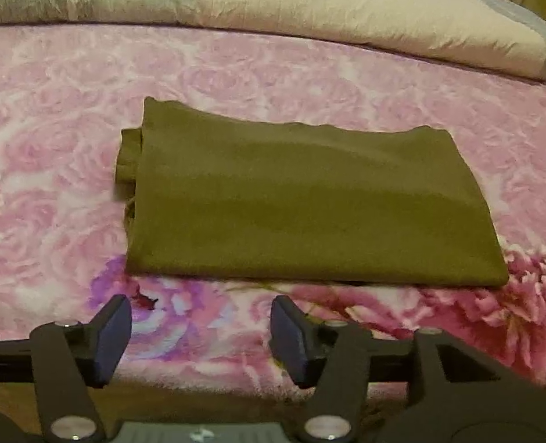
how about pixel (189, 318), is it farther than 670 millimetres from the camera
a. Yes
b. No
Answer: b
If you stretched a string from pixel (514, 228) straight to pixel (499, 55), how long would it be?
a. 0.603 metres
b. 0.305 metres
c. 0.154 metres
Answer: a
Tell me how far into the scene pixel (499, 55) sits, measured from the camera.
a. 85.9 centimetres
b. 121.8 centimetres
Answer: a
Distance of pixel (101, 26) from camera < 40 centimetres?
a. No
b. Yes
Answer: a
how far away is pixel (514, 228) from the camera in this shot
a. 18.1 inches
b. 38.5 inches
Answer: a
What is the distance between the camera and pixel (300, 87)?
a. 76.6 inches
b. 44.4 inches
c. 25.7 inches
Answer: c
